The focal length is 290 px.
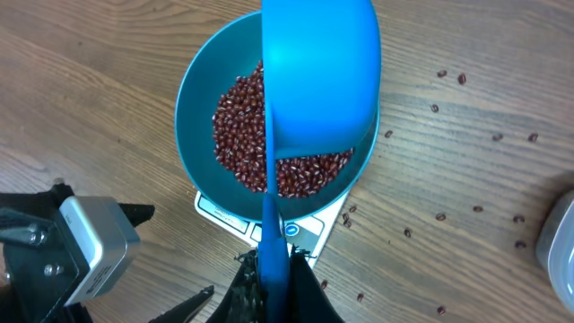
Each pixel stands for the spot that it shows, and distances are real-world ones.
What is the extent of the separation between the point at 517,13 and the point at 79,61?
54.0 cm

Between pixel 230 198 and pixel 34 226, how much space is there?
5.18 inches

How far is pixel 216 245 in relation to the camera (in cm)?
34.4

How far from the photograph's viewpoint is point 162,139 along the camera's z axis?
373 mm

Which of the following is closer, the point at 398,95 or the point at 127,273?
the point at 398,95

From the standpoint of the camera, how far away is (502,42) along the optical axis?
270 mm

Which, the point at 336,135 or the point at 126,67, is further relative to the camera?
the point at 126,67

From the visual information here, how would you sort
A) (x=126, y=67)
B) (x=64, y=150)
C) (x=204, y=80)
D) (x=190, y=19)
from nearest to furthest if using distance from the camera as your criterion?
(x=204, y=80) < (x=190, y=19) < (x=126, y=67) < (x=64, y=150)

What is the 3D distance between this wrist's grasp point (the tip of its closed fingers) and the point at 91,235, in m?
0.10

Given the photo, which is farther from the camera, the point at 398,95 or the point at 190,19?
the point at 190,19

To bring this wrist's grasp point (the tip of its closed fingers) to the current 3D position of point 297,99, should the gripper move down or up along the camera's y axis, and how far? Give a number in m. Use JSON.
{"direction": "up", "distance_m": 0.056}

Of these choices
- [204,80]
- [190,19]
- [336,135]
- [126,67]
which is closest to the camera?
[336,135]

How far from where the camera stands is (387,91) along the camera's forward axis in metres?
0.30

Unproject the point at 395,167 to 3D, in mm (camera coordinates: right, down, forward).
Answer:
(112, 7, 291)

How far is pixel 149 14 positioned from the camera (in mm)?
390

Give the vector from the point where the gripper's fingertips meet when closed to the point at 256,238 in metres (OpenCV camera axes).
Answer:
(-0.030, 0.049, 0.218)

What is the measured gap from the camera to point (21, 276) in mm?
146

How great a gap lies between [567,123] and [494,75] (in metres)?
0.07

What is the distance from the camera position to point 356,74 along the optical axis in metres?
0.10

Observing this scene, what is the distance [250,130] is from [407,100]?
6.27 inches

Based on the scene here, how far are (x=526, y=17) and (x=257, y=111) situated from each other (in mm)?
263

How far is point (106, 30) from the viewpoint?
41.0 centimetres

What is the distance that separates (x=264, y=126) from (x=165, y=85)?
0.18 metres

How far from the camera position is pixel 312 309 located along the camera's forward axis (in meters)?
0.06

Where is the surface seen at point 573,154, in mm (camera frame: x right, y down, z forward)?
(251, -5, 250)

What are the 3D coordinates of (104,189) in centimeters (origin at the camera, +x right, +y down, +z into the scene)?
(-24.7, 4.1, 39.7)

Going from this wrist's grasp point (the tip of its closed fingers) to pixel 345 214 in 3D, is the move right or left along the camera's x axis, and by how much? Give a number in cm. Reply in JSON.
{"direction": "right", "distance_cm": 6.4}
